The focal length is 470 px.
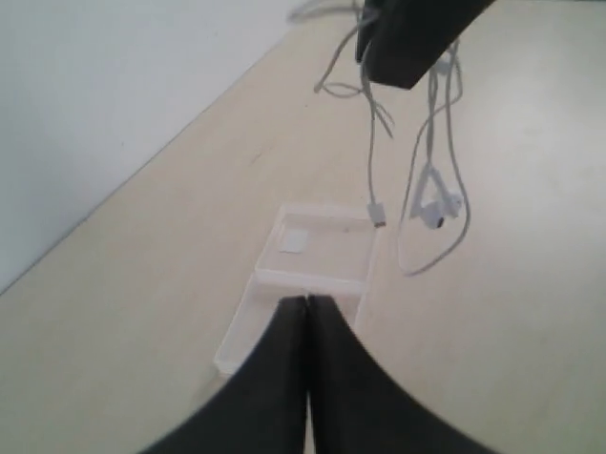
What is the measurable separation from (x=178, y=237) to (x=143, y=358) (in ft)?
0.467

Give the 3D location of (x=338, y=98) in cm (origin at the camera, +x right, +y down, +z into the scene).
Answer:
(4.9, -18.0, 65.0)

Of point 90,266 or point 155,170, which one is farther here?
point 155,170

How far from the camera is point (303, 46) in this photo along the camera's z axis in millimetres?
770

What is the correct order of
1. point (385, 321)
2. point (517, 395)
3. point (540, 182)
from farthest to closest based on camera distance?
1. point (540, 182)
2. point (385, 321)
3. point (517, 395)

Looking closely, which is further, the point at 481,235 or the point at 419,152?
the point at 419,152

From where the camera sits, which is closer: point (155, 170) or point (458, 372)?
point (458, 372)

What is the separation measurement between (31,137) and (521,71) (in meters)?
0.593

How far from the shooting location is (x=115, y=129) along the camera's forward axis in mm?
568

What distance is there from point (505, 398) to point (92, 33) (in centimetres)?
51.9

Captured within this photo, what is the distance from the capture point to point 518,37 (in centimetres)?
67.4

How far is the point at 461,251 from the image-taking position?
1.439ft

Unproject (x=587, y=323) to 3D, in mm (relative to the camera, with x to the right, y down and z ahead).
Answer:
(220, 75, 372)

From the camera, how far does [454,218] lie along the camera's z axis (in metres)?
0.466

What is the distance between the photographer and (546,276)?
0.407 metres

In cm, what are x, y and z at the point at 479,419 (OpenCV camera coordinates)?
(12.3, 13.4, 33.9)

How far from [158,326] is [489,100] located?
0.466m

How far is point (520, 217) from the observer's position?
453mm

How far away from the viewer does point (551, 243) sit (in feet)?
1.405

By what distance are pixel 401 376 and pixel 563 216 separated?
22.3 centimetres

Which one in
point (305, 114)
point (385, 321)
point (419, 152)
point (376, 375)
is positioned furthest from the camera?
point (305, 114)

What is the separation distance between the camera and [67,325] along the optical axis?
1.514 feet

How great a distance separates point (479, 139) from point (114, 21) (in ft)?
1.418
